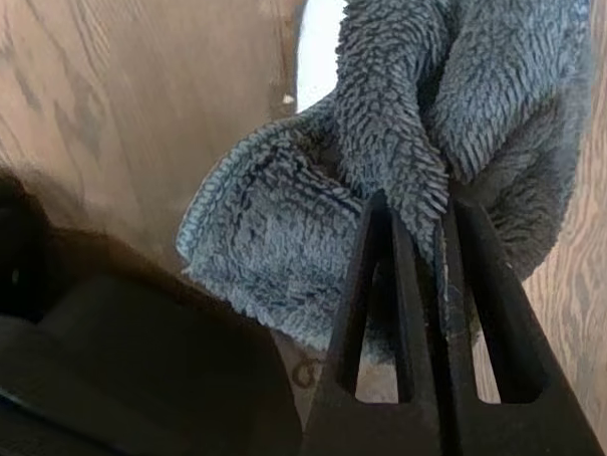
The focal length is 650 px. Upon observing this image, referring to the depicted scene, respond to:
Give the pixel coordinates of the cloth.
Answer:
(446, 110)

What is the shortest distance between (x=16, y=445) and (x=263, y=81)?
257 mm

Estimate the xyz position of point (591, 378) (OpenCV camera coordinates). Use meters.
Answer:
(0.259, 0.135, 0.558)

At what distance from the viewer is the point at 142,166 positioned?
1.619 feet

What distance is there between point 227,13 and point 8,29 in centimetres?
15.0

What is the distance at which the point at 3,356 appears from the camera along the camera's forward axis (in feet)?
1.17

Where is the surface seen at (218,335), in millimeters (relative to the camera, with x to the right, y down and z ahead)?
(-67, 86, 524)

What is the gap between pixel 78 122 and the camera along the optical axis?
47.9 centimetres

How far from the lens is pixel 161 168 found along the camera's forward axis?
49.2cm

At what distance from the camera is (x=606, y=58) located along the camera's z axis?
38.8 cm

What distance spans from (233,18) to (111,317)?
21.9cm

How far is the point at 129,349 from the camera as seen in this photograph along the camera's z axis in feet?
1.44

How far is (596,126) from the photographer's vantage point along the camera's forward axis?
1.362 ft

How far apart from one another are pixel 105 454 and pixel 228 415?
107 millimetres

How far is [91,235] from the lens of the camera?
0.54 meters
